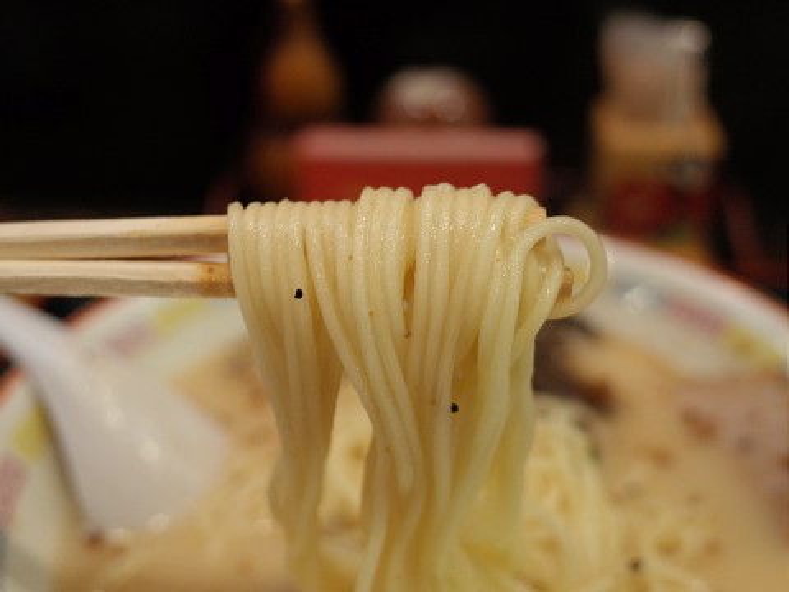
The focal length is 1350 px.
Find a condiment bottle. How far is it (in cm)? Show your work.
Position in the image: (655, 134)
Endpoints: (650, 17), (661, 245)
Apparent span = √((661 - 650)² + (245 - 17)²) = 228 px
Actual span ≈ 10.8 cm
Distance = focal length × actual span / apparent span = 1350 × 10.8 / 228 = 63.9 cm
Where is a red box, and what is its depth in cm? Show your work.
Position in the image: (415, 158)
Endpoints: (293, 161), (543, 158)
Apparent span = √((543 - 293)² + (161 - 158)²) = 250 px
Actual span ≈ 11.2 cm
Distance = focal length × actual span / apparent span = 1350 × 11.2 / 250 = 60.5 cm
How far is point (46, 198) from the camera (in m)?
0.728
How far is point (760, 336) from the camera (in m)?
0.513
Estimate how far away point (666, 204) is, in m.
0.632
